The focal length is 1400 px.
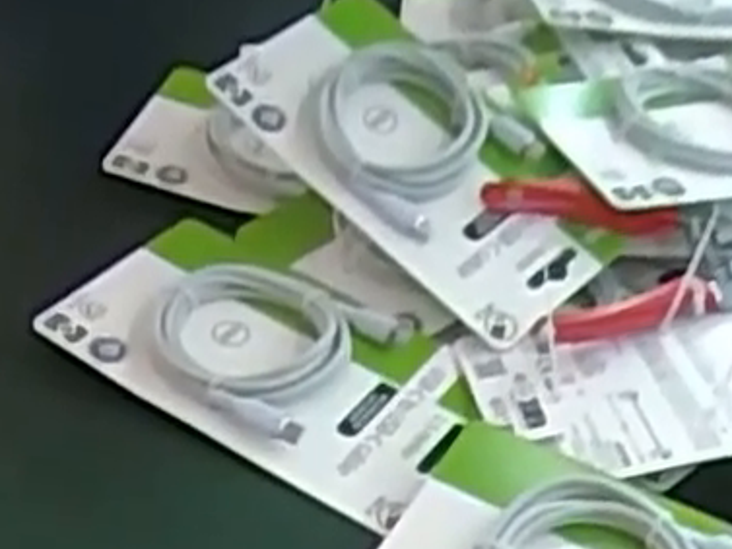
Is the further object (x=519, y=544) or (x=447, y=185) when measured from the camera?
(x=447, y=185)

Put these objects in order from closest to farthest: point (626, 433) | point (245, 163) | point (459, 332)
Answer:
point (626, 433), point (459, 332), point (245, 163)

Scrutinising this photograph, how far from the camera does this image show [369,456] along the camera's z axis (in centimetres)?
52.8

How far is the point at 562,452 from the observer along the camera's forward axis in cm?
51.2

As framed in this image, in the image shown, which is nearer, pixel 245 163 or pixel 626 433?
pixel 626 433

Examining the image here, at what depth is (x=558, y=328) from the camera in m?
0.554

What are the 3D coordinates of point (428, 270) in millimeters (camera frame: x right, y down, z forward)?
(26, -2, 590)

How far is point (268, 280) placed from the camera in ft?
1.943

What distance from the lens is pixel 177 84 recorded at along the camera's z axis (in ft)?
2.382

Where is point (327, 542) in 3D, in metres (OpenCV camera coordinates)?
(-0.014, 0.096, 0.495)

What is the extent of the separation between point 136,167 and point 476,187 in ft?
0.585

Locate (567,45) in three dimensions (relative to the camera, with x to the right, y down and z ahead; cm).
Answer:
(10.4, -11.7, 72.1)

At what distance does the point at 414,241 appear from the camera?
0.594 meters

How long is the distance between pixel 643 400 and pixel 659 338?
0.037 m

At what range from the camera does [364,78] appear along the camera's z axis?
0.625 m

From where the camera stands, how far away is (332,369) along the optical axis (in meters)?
0.552

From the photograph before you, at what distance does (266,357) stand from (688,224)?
18.8 cm

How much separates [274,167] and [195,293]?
12.3cm

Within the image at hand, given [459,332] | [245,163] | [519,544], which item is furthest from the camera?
[245,163]

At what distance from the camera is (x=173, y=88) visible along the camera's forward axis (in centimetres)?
72.9

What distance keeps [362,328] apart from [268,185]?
0.397 ft

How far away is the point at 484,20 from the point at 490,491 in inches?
13.00

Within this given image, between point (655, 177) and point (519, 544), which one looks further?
point (655, 177)
